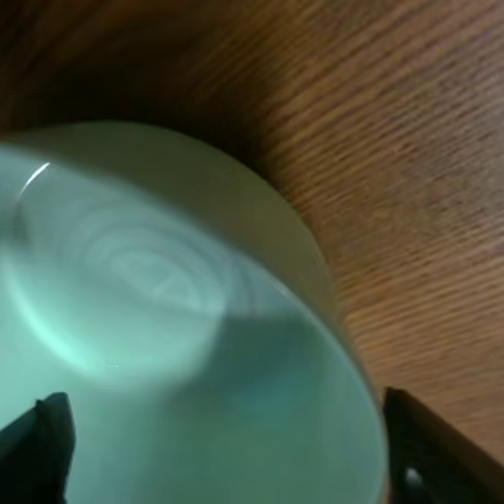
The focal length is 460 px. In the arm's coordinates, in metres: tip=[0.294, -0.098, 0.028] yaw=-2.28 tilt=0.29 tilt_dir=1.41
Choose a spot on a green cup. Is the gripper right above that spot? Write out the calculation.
Green cup: at (73, 259)
Where the gripper would land: (248, 311)
Offset right in the picture ~ -0.051 m
Offset up in the picture ~ 0.009 m
Picture right, in the arm's axes = (cos(yaw), sin(yaw)) = (cos(-2.28), sin(-2.28)) = (-0.651, -0.759)
Picture up, in the arm's axes = (-sin(yaw), cos(yaw)) = (0.759, -0.651)
Move = offset right * picture right + offset up * picture up = -0.051 * (-0.651, -0.759) + 0.009 * (0.759, -0.651) = (0.040, 0.033) m
Target = tip + move = (0.294, -0.098) + (0.040, 0.033) = (0.334, -0.065) m
Length of the move = sqrt(0.040**2 + 0.033**2) = 0.052 m
Lined up (within 0.02 m)? 0.052 >= 0.02, so no
